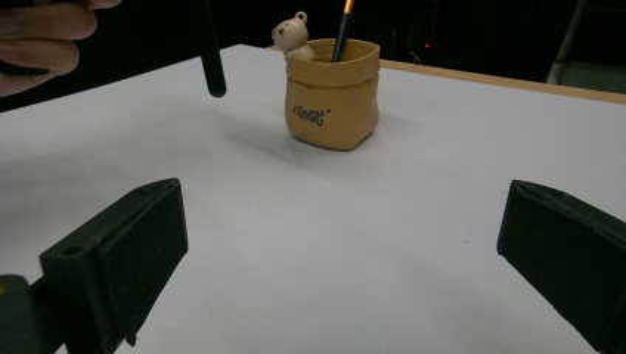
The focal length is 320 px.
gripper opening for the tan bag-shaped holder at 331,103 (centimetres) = 7.4
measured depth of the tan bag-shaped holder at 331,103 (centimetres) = 25.3
